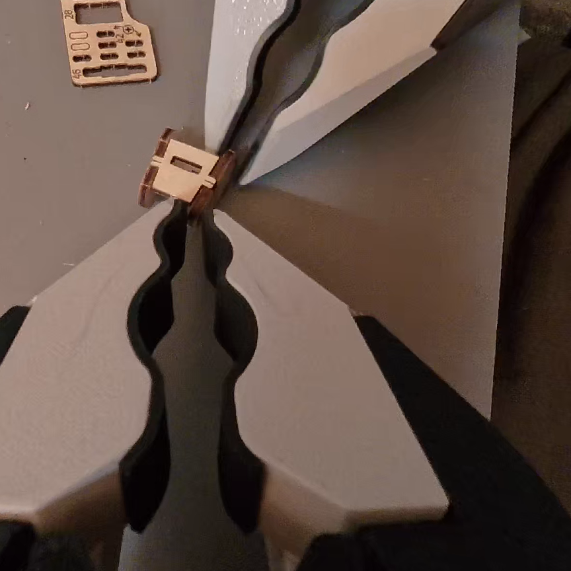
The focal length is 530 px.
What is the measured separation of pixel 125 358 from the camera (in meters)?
0.083

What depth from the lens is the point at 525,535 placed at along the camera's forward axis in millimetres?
69

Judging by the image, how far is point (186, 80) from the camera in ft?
0.579

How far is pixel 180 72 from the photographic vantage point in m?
0.177

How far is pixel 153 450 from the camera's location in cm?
7.1

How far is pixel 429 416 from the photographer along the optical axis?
8.2 cm

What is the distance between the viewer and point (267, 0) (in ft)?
0.445
